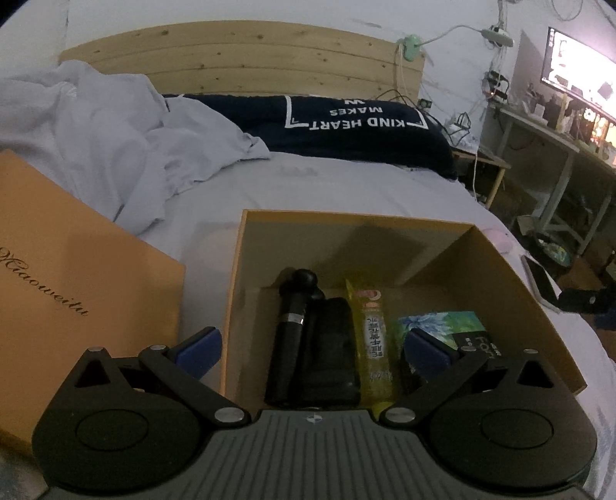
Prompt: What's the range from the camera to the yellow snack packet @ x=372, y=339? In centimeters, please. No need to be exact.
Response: 28 centimeters

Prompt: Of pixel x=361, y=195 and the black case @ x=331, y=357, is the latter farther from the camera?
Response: no

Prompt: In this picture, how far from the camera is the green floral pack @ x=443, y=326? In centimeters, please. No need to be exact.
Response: 26 centimeters

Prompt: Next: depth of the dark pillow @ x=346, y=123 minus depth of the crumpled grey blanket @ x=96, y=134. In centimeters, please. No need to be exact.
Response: 42 centimeters

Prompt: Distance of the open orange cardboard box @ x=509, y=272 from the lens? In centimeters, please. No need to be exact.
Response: 27 centimeters

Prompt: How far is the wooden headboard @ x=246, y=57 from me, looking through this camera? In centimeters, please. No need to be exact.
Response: 77 centimeters

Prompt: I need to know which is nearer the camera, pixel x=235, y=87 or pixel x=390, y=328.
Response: pixel x=390, y=328

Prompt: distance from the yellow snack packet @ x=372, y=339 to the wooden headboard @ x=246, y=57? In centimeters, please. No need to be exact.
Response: 97 centimeters

